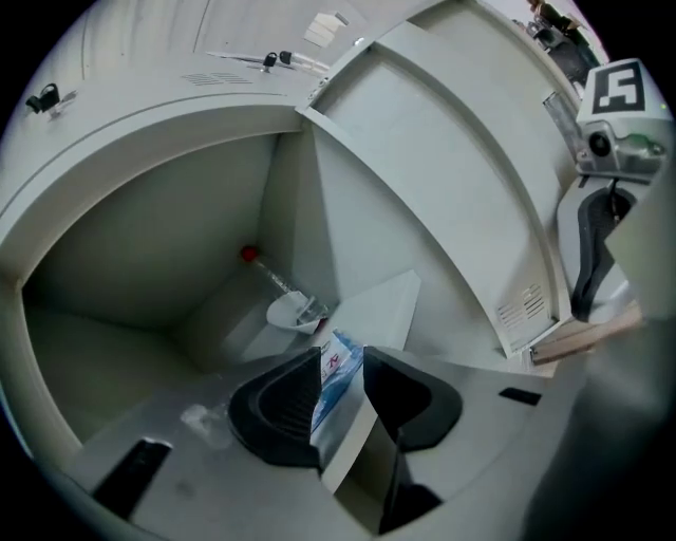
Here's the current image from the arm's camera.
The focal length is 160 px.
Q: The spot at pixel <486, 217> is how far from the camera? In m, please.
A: Around 0.117 meters.
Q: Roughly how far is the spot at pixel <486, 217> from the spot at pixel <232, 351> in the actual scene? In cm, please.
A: Best guess: 48.9 centimeters.
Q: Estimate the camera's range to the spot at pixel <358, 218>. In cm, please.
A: It's roughly 18.3 centimeters from the lens.
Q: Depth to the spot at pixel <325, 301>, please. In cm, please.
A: Looks like 35.1 centimeters.
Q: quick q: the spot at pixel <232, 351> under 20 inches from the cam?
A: yep
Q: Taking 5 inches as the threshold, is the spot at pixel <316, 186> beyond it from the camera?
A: yep
